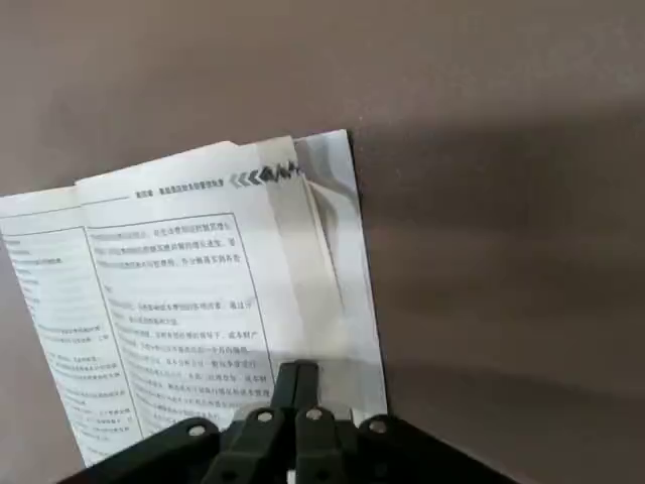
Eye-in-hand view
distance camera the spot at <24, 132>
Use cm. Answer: 30.0 centimeters
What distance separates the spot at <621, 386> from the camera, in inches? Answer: 4.0 inches
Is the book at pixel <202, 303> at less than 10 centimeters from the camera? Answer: no
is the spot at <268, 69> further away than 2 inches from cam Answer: yes
